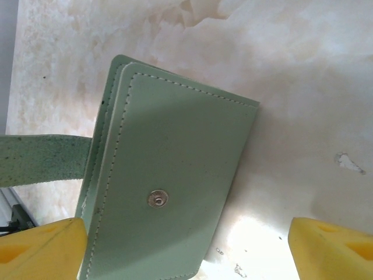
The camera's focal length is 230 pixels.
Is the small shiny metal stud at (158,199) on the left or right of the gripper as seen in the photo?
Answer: Left.
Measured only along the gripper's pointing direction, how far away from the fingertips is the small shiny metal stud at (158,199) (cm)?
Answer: Around 1.1cm.
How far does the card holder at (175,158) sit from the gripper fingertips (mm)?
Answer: Around 29mm.
